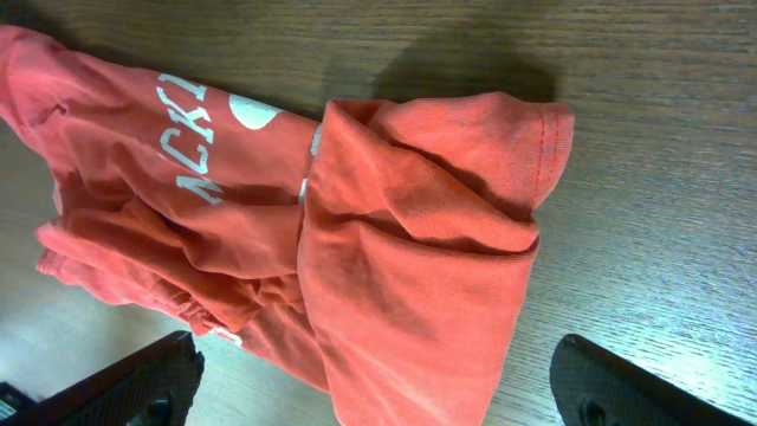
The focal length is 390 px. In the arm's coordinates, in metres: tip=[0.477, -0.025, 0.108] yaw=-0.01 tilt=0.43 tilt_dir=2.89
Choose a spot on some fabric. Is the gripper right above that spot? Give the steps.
Fabric: pixel (329, 238)
Where the gripper would land: (449, 242)
Gap right in the image ≈ -0.061 m
Gap up in the image ≈ -0.011 m
Image right, in the arm's axes = (cos(yaw), sin(yaw)) = (cos(-0.01), sin(-0.01)) = (1.000, -0.010)
Image up, in the arm's axes = (-sin(yaw), cos(yaw)) = (0.010, 1.000)
Move = gap right × image right + gap up × image up = -0.061 × (1.000, -0.010) + (-0.011) × (0.010, 1.000) = (-0.061, -0.010) m
Goal = tip + move = (0.477, -0.025) + (-0.061, -0.010) = (0.416, -0.035) m
Length of the move = √((-0.061)² + (-0.010)²) = 0.062 m
Lined up (within 0.02 m)? 0.062 ≥ 0.02, so no
